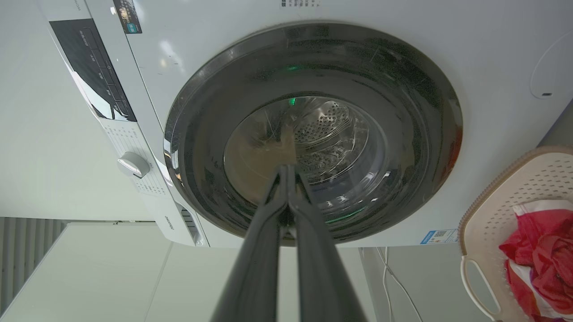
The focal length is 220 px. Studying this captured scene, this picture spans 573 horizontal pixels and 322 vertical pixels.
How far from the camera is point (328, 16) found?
0.273 metres

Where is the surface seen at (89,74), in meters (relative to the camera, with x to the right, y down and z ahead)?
(-0.295, -0.131, 0.324)

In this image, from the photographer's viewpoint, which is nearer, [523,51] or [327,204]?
[523,51]

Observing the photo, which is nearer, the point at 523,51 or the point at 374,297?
the point at 523,51

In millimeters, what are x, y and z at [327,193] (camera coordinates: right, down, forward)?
(97, 78, 509)

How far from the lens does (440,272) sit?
712 mm

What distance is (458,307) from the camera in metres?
0.639

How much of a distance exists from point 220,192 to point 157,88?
0.707ft

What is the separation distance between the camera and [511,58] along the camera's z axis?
312mm

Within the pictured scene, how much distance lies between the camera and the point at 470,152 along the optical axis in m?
0.416

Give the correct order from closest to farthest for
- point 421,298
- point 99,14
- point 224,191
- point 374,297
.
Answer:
point 99,14
point 224,191
point 421,298
point 374,297

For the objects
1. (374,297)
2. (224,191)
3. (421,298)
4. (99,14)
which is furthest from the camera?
(374,297)

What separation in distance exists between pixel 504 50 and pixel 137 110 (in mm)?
565

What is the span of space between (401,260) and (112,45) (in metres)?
1.184

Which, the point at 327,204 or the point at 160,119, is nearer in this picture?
the point at 160,119

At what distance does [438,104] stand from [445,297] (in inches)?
28.57

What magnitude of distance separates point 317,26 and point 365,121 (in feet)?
0.553

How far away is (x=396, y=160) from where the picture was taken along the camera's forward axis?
39.2cm

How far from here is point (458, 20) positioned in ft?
0.920

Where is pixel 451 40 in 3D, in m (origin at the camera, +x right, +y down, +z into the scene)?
(0.231, -0.165, 0.295)

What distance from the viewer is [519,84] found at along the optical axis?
1.106 ft

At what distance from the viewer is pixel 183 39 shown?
0.287 meters

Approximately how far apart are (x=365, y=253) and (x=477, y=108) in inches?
50.04
